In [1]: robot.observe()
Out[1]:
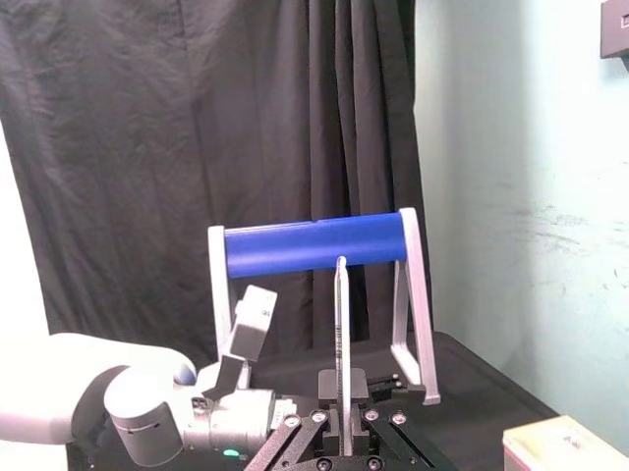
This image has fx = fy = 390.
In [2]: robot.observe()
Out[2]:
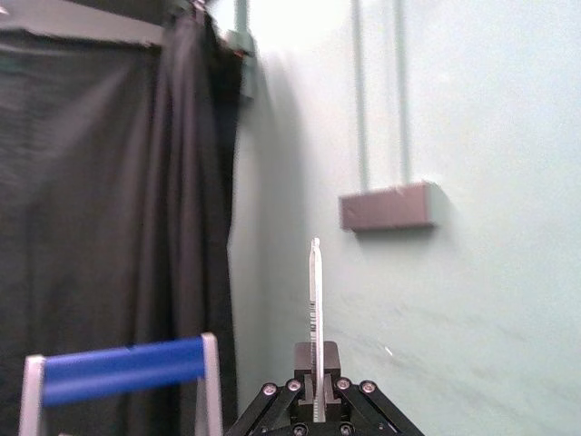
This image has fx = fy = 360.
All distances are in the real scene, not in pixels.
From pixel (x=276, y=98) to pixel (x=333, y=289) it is 71.4 centimeters.
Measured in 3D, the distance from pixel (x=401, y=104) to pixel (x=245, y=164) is 82.2 centimeters.
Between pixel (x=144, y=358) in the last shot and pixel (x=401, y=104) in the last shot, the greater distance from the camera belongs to pixel (x=401, y=104) in the last shot.
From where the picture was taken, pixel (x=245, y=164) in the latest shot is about 149.7 centimeters away.
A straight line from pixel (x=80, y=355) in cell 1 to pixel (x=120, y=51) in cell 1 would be 114.2 centimeters long.
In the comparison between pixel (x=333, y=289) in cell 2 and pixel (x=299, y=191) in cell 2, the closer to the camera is pixel (x=333, y=289) in cell 2.
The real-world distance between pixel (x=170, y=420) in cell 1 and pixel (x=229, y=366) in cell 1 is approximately 8.9 centimeters.
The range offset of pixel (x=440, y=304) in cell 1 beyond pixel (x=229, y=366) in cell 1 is 107.6 centimeters.
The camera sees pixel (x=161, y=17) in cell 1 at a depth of 116.3 centimeters.
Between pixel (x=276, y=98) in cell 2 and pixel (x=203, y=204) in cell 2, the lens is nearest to pixel (x=203, y=204) in cell 2.
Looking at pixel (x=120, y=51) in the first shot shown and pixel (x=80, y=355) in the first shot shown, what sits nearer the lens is pixel (x=80, y=355) in the first shot shown.
